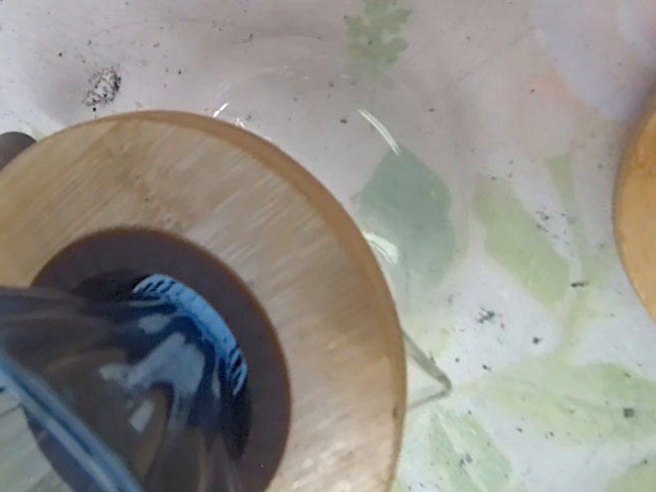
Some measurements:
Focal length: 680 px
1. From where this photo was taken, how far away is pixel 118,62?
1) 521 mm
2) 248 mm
2
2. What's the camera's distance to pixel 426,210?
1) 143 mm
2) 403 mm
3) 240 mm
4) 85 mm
3
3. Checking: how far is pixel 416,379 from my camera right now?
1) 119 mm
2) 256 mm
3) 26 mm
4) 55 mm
2
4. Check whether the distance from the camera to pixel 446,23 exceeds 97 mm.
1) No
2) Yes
2
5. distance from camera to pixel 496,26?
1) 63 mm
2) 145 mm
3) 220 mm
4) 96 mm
3
